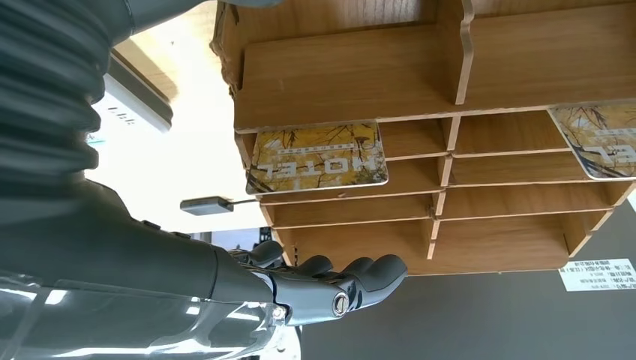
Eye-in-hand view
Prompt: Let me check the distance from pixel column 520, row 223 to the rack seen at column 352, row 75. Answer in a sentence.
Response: It comes to 17.5 centimetres.

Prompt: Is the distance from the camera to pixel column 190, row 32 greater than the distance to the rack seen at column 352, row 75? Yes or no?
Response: Yes

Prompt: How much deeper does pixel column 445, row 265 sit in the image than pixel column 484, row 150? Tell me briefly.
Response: by 7.5 centimetres

